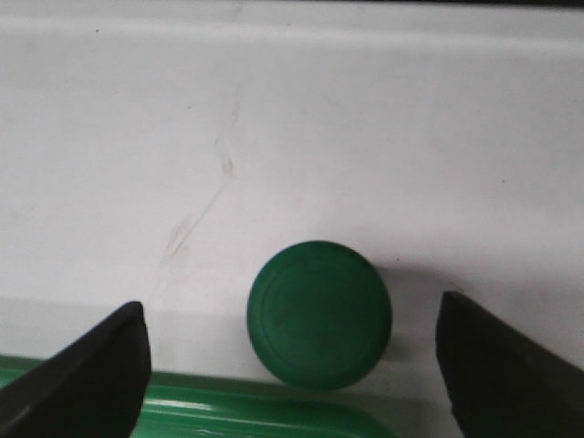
The axial distance from the jaws to the green tray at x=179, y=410 is 2.0 centimeters.
To reach the green tray, the hand has to go left.
